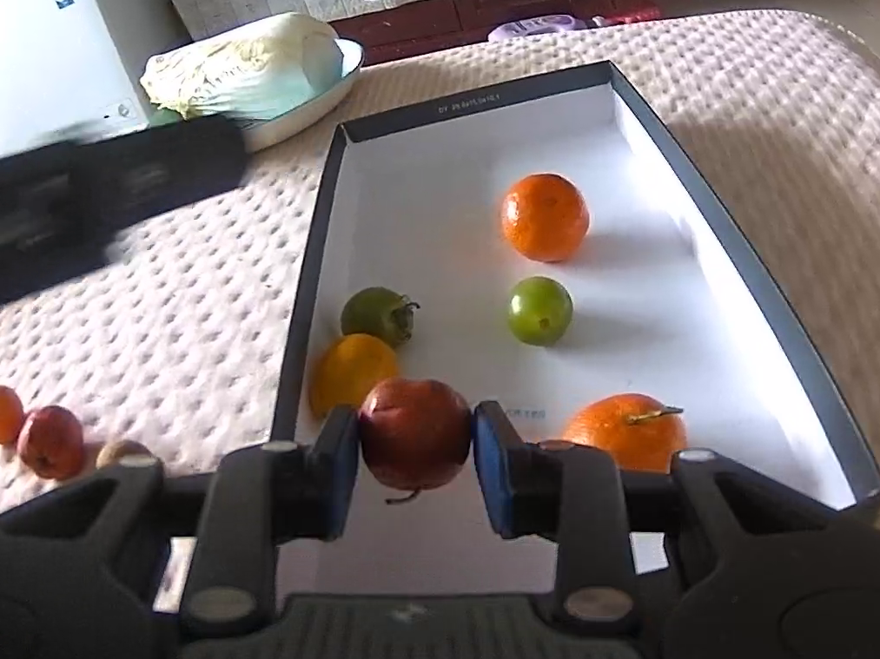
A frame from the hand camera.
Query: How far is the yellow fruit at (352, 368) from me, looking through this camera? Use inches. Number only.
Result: 9.2
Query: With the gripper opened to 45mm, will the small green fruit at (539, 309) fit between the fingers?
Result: yes
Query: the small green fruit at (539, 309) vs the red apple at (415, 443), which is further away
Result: small green fruit
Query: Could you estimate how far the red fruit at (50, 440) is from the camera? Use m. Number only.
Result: 0.255
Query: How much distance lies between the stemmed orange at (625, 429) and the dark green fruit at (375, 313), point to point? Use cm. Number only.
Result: 12.0
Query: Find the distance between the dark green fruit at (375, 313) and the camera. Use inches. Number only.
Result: 10.4
